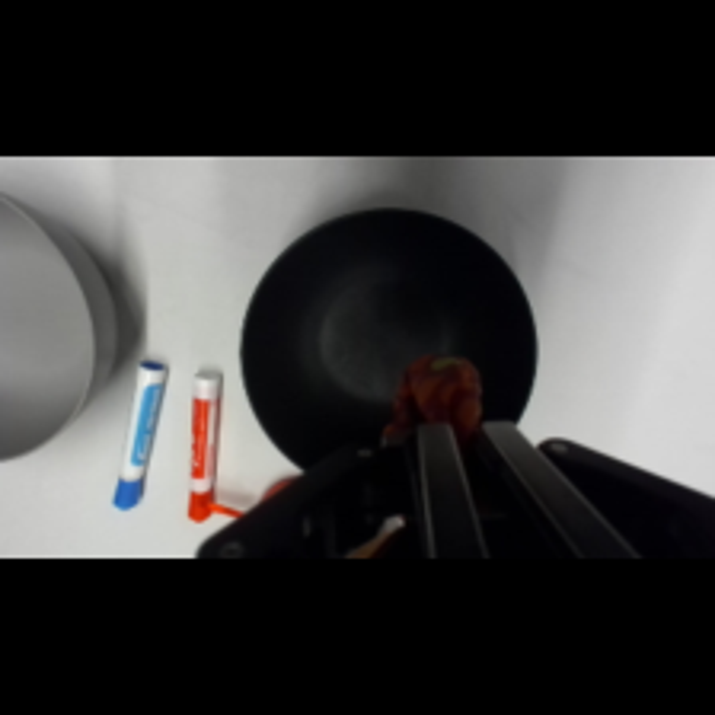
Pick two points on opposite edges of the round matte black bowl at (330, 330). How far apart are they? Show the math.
Real span ≈ 17.0 cm
Edges: (244, 361), (524, 297)
Apparent span = √((524 − 244)² + (361 − 297)²) = 287 px
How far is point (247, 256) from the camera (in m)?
0.277
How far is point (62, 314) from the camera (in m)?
0.285
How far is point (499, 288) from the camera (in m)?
0.233
